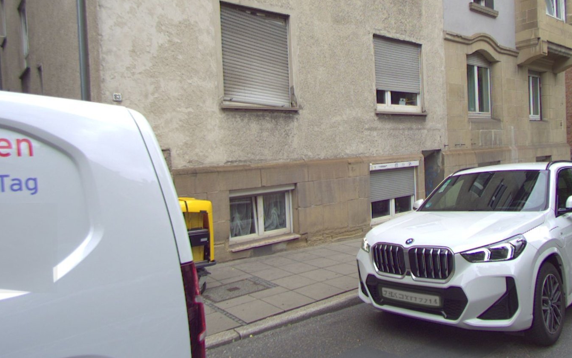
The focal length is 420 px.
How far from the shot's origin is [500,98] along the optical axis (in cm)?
1299

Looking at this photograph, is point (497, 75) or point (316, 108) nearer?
point (316, 108)

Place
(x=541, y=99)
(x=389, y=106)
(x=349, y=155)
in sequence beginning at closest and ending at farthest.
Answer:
(x=349, y=155)
(x=389, y=106)
(x=541, y=99)

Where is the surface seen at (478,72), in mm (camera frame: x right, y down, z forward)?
(5840, -3086, 12518)

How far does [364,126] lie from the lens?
29.5 ft

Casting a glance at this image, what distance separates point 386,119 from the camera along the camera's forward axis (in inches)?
370

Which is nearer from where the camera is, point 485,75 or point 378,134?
point 378,134

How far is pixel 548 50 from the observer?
13303 millimetres

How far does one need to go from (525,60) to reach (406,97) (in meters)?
6.22

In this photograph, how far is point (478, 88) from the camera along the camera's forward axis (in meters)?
12.5

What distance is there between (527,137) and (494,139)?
2.34 m

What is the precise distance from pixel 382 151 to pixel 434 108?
2311mm

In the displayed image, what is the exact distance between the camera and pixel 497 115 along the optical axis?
1308 centimetres

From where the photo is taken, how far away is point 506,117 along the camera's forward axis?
13.0 metres

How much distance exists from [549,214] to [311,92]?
4899mm

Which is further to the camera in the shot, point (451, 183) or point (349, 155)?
point (349, 155)

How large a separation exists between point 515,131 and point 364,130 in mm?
7298

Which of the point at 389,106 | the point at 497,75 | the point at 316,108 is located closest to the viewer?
the point at 316,108

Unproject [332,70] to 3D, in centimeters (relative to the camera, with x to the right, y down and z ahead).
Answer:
(97, -210, 839)

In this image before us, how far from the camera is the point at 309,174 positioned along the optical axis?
7.93m

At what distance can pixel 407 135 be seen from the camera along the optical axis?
9873 mm

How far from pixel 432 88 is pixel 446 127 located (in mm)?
1136

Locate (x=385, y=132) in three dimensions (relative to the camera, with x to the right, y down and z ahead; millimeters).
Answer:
(2274, -1014, 9437)
